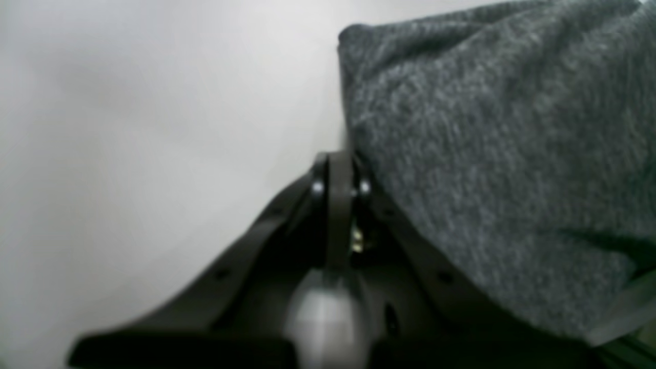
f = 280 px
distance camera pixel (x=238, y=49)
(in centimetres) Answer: roughly 11.2 centimetres
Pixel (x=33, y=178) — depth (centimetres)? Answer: roughly 11.1 centimetres
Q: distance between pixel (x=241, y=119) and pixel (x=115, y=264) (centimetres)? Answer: roughly 8.1 centimetres
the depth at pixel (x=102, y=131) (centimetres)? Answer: roughly 11.2 centimetres
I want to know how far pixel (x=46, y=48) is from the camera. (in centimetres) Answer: roughly 10.8 centimetres
